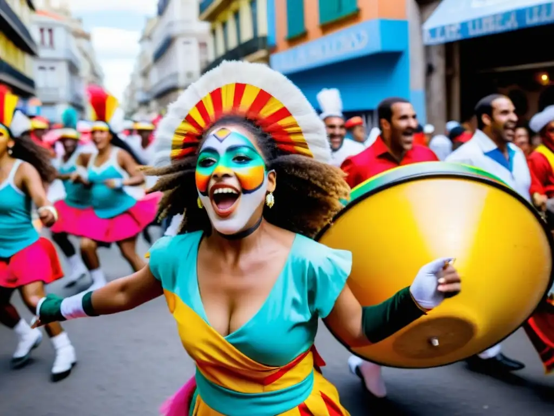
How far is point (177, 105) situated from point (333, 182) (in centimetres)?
57

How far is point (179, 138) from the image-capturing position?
2.03m

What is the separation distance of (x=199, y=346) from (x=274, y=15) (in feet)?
61.3

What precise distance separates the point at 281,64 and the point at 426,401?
52.1ft

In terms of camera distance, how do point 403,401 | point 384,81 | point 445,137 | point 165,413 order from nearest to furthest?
point 165,413 → point 403,401 → point 445,137 → point 384,81

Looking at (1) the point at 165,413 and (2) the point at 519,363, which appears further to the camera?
(2) the point at 519,363

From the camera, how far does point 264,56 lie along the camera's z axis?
2044cm

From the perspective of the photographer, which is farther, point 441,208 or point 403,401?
point 403,401

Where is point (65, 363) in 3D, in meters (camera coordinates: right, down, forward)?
(-1.44, 1.06, 4.17)

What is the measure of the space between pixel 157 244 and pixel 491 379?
2.73 m

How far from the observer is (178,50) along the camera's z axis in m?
54.5

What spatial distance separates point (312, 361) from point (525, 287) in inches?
30.2

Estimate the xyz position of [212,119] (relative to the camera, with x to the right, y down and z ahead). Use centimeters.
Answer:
(-21, -28, 197)

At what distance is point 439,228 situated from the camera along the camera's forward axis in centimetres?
196

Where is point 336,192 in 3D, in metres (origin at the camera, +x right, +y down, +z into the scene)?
(0.20, -0.05, 2.04)

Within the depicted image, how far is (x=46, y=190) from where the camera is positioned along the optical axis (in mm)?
5227

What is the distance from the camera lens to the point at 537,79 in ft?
34.9

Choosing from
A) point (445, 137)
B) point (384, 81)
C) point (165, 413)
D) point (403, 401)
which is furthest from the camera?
point (384, 81)

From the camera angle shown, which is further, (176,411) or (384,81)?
(384,81)

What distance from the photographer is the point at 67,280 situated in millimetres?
6887

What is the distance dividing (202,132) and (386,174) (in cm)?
65

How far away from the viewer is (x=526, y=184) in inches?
153

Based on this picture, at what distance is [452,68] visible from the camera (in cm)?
1202
